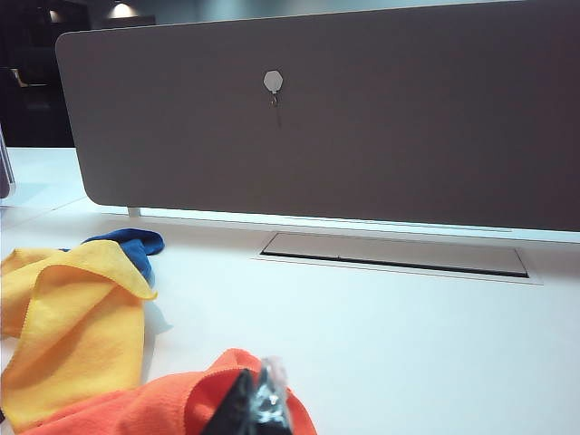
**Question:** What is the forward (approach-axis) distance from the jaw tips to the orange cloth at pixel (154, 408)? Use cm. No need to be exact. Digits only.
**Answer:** 9

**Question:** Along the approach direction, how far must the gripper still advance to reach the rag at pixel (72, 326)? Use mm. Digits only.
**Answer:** 194

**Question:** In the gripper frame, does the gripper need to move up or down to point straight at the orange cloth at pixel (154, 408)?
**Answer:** down

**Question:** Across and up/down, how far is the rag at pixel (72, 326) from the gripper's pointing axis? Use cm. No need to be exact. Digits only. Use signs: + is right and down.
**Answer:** -19, 19

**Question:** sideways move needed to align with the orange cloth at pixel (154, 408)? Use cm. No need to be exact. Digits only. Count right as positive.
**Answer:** -8

